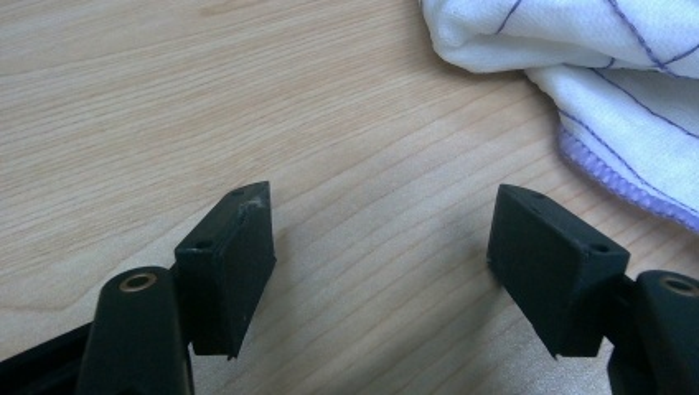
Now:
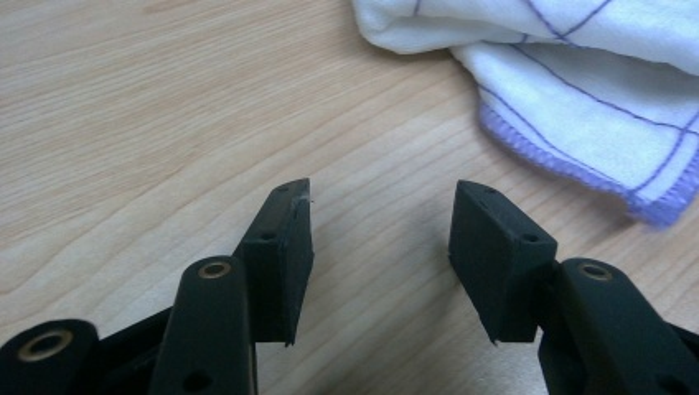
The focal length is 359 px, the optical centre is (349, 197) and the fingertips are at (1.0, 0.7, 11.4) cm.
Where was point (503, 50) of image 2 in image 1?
[584, 74]
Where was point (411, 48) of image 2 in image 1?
[486, 67]
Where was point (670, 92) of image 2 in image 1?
out of view
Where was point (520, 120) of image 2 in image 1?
[609, 152]
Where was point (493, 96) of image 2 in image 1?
[578, 124]
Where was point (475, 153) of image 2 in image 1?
[555, 184]
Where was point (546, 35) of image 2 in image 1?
[644, 62]
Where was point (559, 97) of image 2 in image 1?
[649, 129]
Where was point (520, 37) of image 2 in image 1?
[606, 61]
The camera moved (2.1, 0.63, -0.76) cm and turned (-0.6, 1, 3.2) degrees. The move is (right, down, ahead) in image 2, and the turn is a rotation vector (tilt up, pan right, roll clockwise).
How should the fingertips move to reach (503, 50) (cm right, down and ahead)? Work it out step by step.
In image 1: (584, 74)
Lens distortion: small
With the camera's turn undone = (584, 74) rotated by (0.6, -1, -3.2) degrees = (569, 58)
Disparity in x = 569 - 503 = 66 px
Pixels from centre = 569 - 349 = 220 px
Depth = (focal length * move right - pixels from centre * move ahead) / disparity = (359 * 2.1 - 220 * (-0.76)) / 66 = (753.9 - (-167.2)) / 66 = 921.1 / 66 = 14.0 cm
Right of the camera = (x - centre x) * depth / focal length = (503 - 349) * 14.0 / 359 = 6.0 cm
Down from the camera = (y - centre y) * depth / focal length = (50 - 197) * 14.0 / 359 = -5.7 cm
From the fingertips = (right, down, depth) - fingertips = (6.0, -5.7, 14.0) - (1.0, 0.7, 11.4) = (5.0, -6.4, 2.6) cm
Between the fingers? no
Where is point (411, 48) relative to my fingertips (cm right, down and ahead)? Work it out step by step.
In image 1: (486, 67)
Lens distortion: small
With the camera's turn undone = (486, 67) rotated by (0.6, -1, -3.2) degrees = (472, 56)
Disparity in x = 472 - 411 = 61 px
Pixels from centre = 472 - 349 = 123 px
Depth = (focal length * move right - pixels from centre * move ahead) / disparity = (359 * 2.1 - 123 * (-0.76)) / 61 = (753.9 - (-93.48)) / 61 = 847.38 / 61 = 13.9 cm
Right of the camera = (x - centre x) * depth / focal length = (411 - 349) * 13.9 / 359 = 2.4 cm
Down from the camera = (y - centre y) * depth / focal length = (48 - 197) * 13.9 / 359 = -5.8 cm
From the fingertips = (right, down, depth) - fingertips = (2.4, -5.8, 13.9) - (1.0, 0.7, 11.4) = (1.4, -6.5, 2.5) cm
Between the fingers? no
